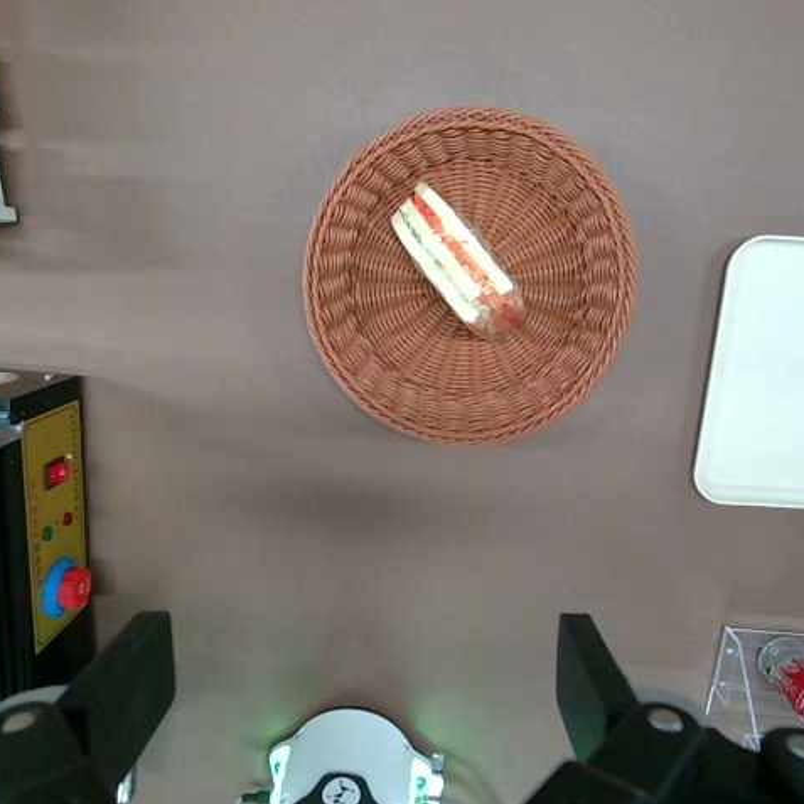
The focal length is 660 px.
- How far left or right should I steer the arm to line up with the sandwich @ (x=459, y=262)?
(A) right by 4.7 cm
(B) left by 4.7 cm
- A
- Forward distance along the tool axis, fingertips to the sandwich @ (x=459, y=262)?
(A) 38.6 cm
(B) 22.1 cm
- A
